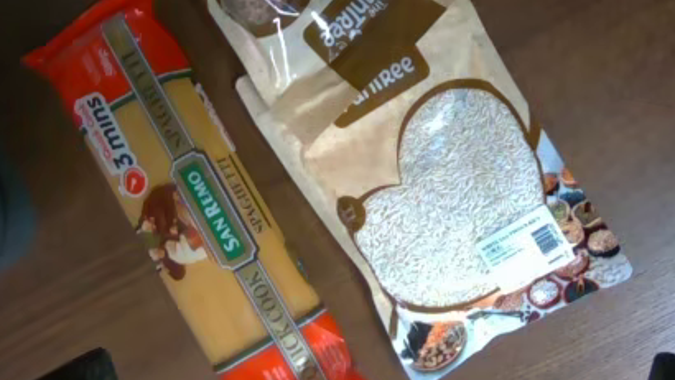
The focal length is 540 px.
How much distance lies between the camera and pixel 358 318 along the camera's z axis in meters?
0.364

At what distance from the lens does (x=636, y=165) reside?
0.321 metres

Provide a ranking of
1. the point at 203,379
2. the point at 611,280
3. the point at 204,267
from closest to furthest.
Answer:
1. the point at 611,280
2. the point at 204,267
3. the point at 203,379

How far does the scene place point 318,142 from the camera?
0.345 m

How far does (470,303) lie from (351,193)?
0.331ft

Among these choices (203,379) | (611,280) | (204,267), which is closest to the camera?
(611,280)

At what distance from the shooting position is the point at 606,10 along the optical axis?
0.320 m

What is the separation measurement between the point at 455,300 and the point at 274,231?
0.126 metres

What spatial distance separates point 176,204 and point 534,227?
0.736ft

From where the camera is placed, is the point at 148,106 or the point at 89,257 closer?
the point at 148,106

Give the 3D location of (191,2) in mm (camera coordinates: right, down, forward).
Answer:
(-100, -130, 376)

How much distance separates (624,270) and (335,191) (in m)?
0.186

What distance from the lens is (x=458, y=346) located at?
1.103 feet

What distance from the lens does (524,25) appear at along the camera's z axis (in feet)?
1.086

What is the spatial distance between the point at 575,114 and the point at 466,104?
0.070 metres

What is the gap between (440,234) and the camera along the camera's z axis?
32.7cm

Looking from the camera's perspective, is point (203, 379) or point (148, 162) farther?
point (203, 379)

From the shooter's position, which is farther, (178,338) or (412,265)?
(178,338)

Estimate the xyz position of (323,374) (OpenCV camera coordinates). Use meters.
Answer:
(-0.008, 0.118, 0.345)

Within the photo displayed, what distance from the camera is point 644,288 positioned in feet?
1.062

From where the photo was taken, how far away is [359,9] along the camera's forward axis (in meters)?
0.326

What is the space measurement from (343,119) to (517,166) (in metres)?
0.113

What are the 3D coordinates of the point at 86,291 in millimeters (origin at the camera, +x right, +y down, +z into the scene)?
(-182, 74, 406)
